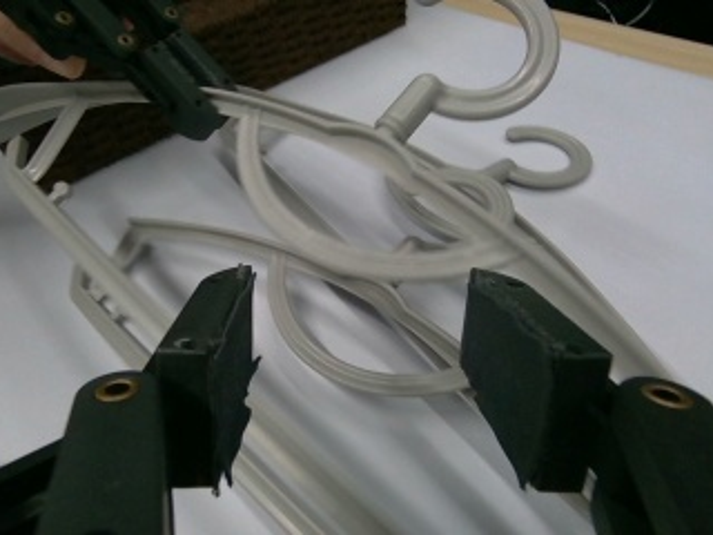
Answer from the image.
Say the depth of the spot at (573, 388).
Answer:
Maybe 7.2 cm.
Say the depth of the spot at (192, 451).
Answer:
Maybe 7.1 cm.
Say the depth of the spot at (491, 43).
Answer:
Maybe 44.7 cm.
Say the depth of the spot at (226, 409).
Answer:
Maybe 7.6 cm.
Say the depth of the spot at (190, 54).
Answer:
Maybe 20.1 cm.
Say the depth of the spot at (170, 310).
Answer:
Maybe 26.1 cm.
